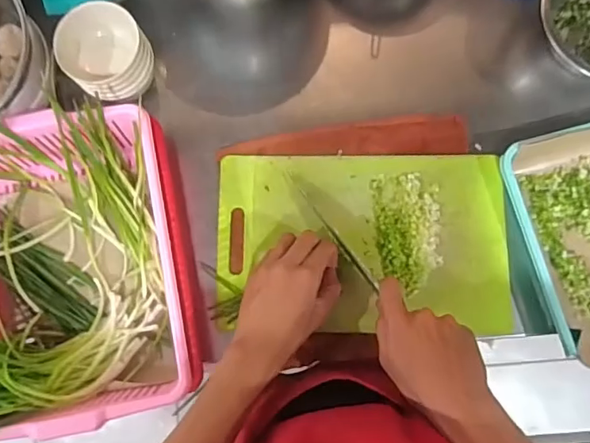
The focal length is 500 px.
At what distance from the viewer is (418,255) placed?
56.1cm

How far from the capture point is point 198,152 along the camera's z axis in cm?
63.5

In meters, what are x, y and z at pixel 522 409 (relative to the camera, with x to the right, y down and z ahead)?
(0.629, 0.518, 1.394)

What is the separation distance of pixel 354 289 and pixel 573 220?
0.266 meters

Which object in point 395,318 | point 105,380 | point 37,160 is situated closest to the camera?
point 395,318

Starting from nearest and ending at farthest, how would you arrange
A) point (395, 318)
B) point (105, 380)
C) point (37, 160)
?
point (395, 318) → point (105, 380) → point (37, 160)

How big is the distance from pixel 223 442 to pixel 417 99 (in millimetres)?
469

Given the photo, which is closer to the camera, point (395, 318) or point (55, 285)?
point (395, 318)

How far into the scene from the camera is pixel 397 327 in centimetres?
46.6

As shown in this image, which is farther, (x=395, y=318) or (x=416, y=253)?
(x=416, y=253)

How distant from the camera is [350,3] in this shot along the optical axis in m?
0.719

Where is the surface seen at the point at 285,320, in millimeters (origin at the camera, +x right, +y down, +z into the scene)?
(-9, 93, 472)

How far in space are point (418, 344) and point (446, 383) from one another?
1.60 inches

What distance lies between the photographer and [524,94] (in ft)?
2.315

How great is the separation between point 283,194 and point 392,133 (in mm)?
150

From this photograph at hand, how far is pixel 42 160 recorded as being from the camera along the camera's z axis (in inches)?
22.75

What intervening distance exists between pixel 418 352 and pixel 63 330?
39.4 cm

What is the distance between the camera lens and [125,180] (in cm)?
56.2

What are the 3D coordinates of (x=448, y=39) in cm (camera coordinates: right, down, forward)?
(19.3, -22.8, 63.4)

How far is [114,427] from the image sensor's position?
1.972 m

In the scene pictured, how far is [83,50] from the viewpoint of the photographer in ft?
1.868

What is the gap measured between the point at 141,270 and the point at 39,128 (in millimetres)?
192
